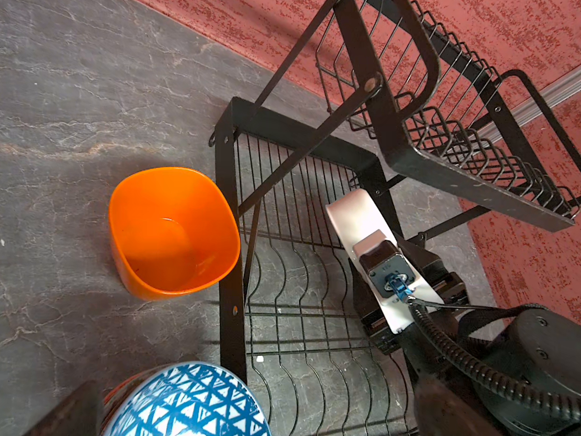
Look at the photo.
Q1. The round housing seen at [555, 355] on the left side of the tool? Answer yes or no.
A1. no

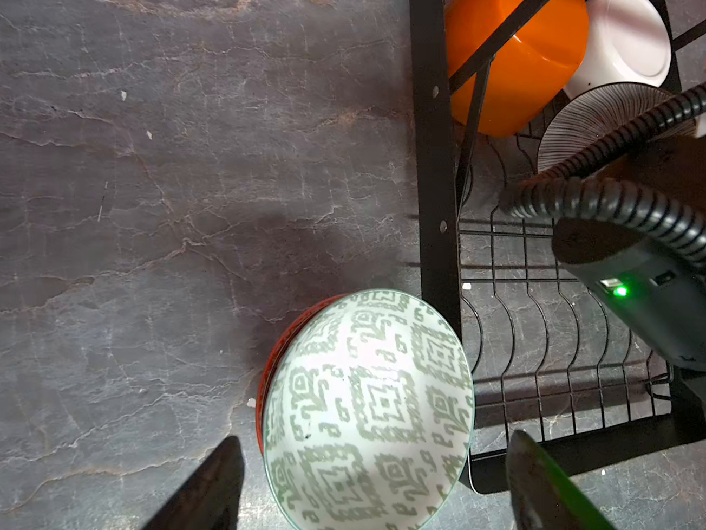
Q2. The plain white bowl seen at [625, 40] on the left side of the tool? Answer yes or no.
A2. no

